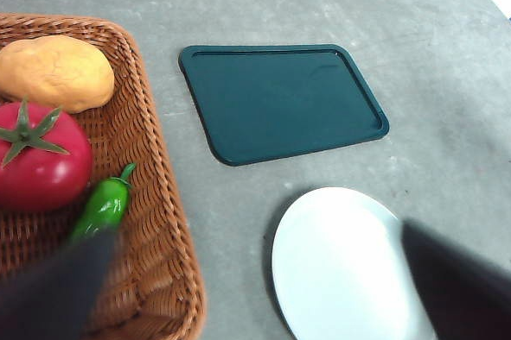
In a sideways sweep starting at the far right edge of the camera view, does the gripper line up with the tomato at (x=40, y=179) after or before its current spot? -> After
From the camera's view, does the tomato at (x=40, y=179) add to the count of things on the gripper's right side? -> No
